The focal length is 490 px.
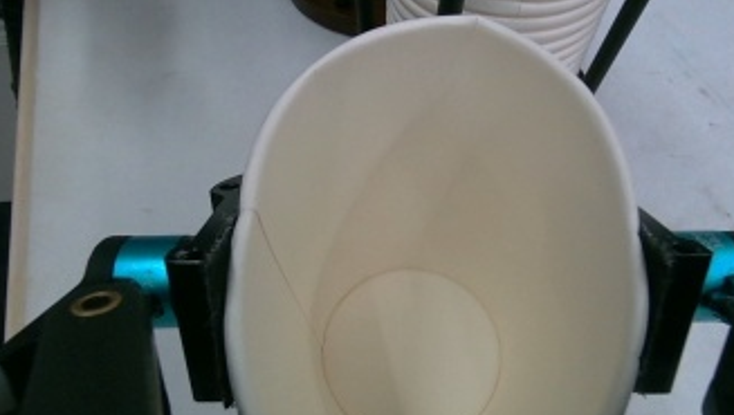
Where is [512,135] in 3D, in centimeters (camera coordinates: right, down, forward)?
(2.9, -1.4, 9.8)

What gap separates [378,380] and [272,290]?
4.9 cm

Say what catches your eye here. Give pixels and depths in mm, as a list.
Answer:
- paper cup (429, 288): 135 mm

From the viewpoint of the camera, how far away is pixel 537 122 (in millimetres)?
94

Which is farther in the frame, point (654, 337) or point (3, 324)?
point (3, 324)

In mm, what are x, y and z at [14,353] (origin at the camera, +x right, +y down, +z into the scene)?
(-45, 19, 63)

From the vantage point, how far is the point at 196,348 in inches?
3.03

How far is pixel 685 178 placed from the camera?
19.6cm

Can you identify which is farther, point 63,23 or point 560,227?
point 63,23

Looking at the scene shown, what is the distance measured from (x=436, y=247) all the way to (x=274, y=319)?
0.178 ft

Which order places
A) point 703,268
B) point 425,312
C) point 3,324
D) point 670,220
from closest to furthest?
point 703,268 < point 425,312 < point 670,220 < point 3,324

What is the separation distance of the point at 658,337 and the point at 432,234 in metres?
0.059

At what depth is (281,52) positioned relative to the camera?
0.791 ft

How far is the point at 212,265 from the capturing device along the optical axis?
0.245 feet

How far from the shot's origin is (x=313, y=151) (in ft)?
0.315

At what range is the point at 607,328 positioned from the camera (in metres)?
0.081

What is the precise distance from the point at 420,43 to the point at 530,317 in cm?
6.1

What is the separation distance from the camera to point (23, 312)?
17.3 cm
